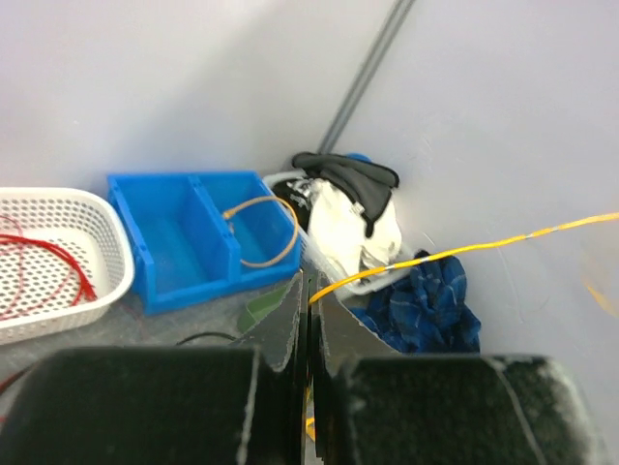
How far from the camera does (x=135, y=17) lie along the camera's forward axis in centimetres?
52.4

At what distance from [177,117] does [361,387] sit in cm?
73.1

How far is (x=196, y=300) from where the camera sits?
65.4cm

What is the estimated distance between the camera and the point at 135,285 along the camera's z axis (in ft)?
2.015

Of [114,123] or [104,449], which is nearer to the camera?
[104,449]

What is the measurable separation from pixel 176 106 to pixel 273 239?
319mm

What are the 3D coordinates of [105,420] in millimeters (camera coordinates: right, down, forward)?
(-17, 15, 30)

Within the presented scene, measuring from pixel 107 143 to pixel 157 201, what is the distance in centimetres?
14.0

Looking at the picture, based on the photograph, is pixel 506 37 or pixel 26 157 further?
pixel 506 37

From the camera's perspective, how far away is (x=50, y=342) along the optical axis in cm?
52.9

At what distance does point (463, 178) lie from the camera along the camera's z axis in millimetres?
790

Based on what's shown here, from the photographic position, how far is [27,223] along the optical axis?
0.612 m

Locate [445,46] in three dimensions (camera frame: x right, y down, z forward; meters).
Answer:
(0.267, -0.382, 0.768)

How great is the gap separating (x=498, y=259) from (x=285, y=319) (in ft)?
2.540

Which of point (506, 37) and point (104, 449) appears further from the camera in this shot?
point (506, 37)

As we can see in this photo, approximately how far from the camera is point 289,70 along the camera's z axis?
0.759 m

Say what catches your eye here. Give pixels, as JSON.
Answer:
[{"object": "yellow cable", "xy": [464, 250]}]

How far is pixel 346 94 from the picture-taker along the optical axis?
919 millimetres
